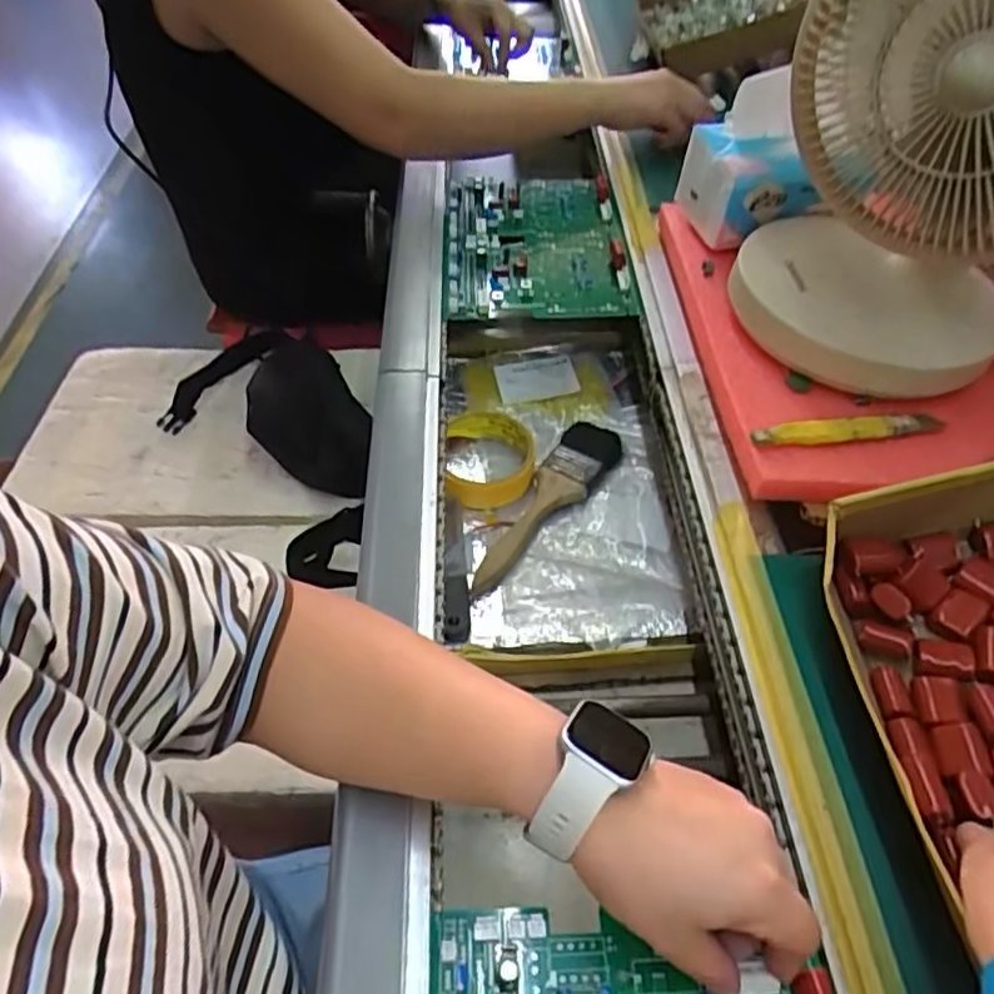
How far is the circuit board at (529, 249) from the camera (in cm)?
72.4
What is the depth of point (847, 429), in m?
0.492
